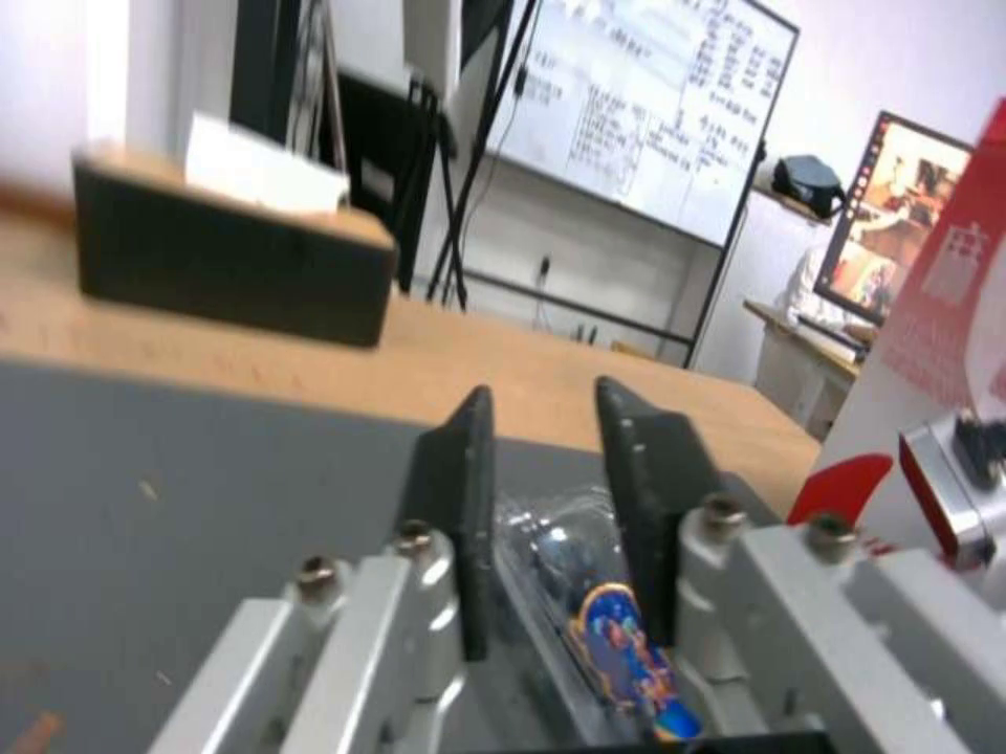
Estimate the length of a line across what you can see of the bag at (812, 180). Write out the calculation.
Physical span ≈ 22.7 cm
Endpoints: (800, 201), (823, 163)
Span in pixels = √((823 - 800)² + (201 - 163)²) = 44 px
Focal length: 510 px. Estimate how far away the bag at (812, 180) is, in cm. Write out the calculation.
Depth = focal length · physical span / span in pixels = 510 · 22.7 / 44 = 263.1 cm
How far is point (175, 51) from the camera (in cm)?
61.0
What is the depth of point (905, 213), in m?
1.299
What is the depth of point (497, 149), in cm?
242.7
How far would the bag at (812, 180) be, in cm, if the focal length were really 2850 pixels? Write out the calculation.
Depth = focal length · physical span / span in pixels = 2850 · 22.7 / 44 = 1470.3 cm
